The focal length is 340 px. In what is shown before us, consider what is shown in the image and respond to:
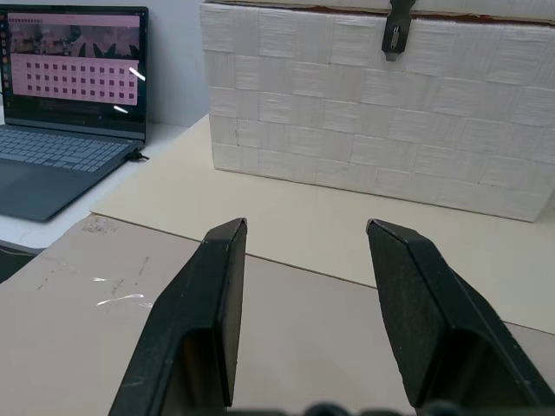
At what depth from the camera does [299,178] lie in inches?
15.03

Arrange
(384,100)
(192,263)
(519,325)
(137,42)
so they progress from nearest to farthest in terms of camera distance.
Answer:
(192,263) → (519,325) → (384,100) → (137,42)

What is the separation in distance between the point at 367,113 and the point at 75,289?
0.29 metres

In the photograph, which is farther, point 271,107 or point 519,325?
point 271,107

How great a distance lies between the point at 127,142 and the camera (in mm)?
655

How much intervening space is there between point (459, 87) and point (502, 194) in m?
0.12

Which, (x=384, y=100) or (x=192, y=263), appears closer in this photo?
(x=192, y=263)

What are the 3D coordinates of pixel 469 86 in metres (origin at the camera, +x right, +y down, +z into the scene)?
(0.158, -0.101, 0.279)

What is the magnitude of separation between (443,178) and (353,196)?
9.0 centimetres

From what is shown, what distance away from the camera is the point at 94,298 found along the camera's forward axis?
25.3 cm

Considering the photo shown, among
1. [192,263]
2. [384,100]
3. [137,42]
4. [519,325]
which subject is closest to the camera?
[192,263]

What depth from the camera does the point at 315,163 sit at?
36.4cm

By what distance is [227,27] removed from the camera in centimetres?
31.1

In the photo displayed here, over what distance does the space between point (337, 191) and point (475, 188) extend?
13.4cm

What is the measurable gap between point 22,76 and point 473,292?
2.882ft

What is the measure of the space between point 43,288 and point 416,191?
0.34 meters

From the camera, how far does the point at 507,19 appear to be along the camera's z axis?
249 millimetres

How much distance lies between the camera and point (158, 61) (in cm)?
62.2

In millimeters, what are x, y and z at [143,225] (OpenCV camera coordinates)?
(-125, 16, 321)

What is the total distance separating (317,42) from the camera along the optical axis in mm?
296

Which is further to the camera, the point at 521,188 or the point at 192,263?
the point at 521,188

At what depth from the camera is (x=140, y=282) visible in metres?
0.27

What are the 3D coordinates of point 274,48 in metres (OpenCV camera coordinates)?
(-0.002, -0.146, 0.310)
